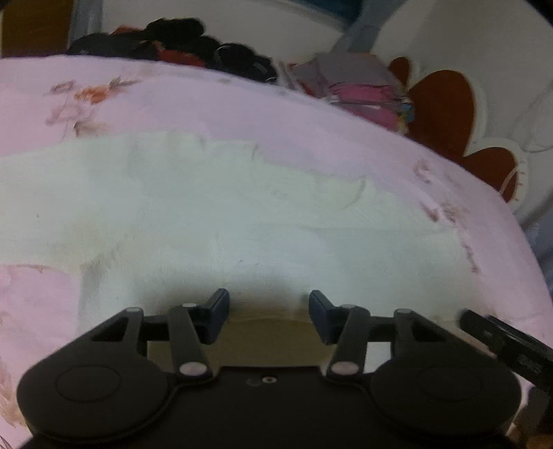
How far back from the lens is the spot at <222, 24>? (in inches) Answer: Roughly 49.5 in from the viewpoint.
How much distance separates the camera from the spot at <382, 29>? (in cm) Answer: 127.8 cm, roughly.
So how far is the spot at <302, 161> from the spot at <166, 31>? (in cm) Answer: It comes to 123.7 cm.
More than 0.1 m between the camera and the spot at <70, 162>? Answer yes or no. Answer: Yes.
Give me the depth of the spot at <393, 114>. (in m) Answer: Depth: 1.175 m.
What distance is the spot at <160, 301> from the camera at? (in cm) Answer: About 14.6 cm.
